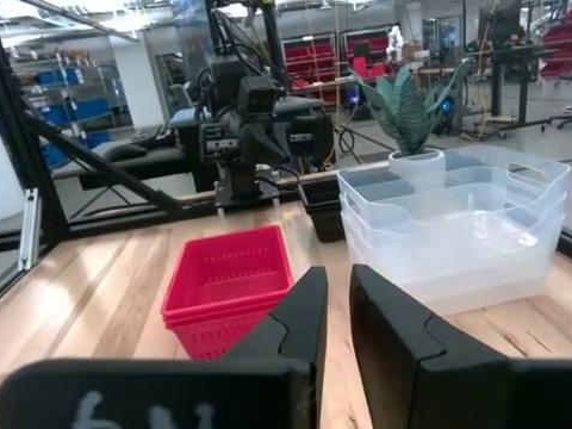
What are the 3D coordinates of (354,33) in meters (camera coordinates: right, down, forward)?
(0.713, -1.868, 3.982)

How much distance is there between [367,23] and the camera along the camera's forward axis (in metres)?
3.940

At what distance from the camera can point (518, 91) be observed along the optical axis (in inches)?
161.51

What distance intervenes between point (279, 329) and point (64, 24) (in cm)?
475.0

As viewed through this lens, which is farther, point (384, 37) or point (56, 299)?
point (384, 37)

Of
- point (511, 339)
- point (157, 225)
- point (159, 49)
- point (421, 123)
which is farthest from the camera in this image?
point (159, 49)

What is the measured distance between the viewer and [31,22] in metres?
3.840

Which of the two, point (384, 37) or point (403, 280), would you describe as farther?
point (384, 37)

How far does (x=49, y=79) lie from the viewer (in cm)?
403.7

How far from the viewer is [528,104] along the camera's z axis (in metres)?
4.339

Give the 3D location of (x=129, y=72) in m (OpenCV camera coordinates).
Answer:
(-1.601, -1.459, 4.027)

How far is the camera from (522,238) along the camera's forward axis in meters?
0.357

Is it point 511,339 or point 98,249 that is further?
point 98,249

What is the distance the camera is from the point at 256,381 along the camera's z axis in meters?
0.035

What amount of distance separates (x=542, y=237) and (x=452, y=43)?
4333 mm

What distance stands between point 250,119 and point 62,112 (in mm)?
4352

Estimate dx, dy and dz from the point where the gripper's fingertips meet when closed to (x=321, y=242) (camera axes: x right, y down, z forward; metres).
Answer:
(0.038, 0.023, 0.468)

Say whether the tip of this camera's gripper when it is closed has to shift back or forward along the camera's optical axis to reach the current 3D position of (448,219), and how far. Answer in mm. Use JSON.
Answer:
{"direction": "forward", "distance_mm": 236}

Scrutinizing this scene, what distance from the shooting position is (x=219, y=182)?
85.2 centimetres

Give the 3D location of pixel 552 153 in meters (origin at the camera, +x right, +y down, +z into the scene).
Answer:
(2.388, -0.550, 3.354)

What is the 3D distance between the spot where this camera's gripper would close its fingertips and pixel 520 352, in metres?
0.286

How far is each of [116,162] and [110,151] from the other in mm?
52

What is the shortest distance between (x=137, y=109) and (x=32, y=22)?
1212mm

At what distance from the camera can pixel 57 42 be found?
3.923 meters

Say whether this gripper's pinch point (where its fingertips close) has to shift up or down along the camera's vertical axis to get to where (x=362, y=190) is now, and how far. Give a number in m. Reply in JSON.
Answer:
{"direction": "up", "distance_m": 0.049}

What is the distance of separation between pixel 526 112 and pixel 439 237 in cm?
491.1

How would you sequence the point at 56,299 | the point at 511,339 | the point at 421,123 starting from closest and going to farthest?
the point at 511,339 < the point at 56,299 < the point at 421,123
